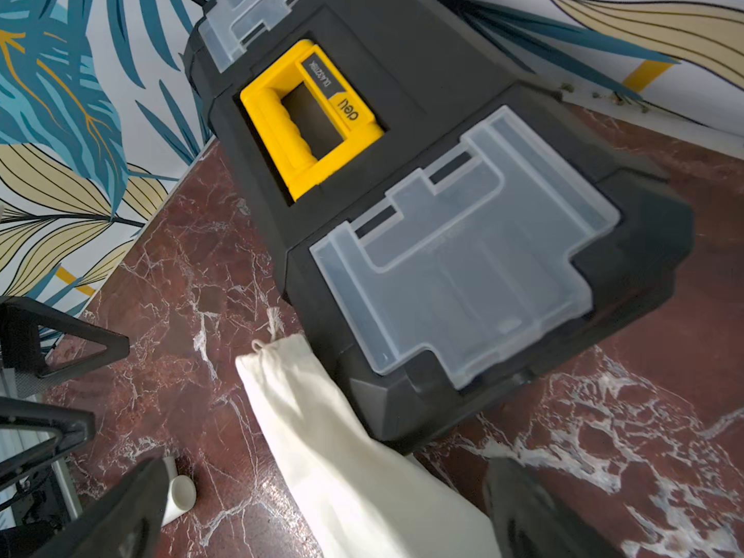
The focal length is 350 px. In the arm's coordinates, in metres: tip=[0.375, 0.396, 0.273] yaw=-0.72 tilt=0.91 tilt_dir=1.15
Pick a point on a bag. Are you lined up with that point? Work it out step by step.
Bag: at (353, 482)
Where the gripper would land, going straight down: (392, 455)
Error right in the picture: about -0.016 m
Error up in the picture: about -0.010 m
Picture right, in the arm's axes = (cos(yaw), sin(yaw)) = (cos(-0.72), sin(-0.72)) = (0.752, -0.659)
Picture up, in the arm's axes = (-sin(yaw), cos(yaw)) = (0.659, 0.752)
Move = error right * picture right + error up * picture up = -0.016 * (0.752, -0.659) + (-0.010) * (0.659, 0.752) = (-0.019, 0.003) m
Goal = tip + move = (0.375, 0.396) + (-0.019, 0.003) = (0.356, 0.399) m
Distance to move = sqrt((-0.019)^2 + 0.003^2) = 0.019 m
Lined up (within 0.02 m)? 0.019 < 0.02, so yes
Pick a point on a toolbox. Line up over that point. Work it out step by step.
Toolbox: at (427, 108)
Where the gripper would land, going straight down: (392, 455)
Error right in the picture: about 0.038 m
Error up in the picture: about 0.177 m
Picture right, in the arm's axes = (cos(yaw), sin(yaw)) = (cos(-0.72), sin(-0.72)) = (0.752, -0.659)
Picture up, in the arm's axes = (-sin(yaw), cos(yaw)) = (0.659, 0.752)
Move = error right * picture right + error up * picture up = 0.038 * (0.752, -0.659) + 0.177 * (0.659, 0.752) = (0.145, 0.108) m
Goal = tip + move = (0.375, 0.396) + (0.145, 0.108) = (0.520, 0.504) m
Distance to move = sqrt(0.145^2 + 0.108^2) = 0.181 m
Already lined up (within 0.02 m)? 0.181 >= 0.02, so no
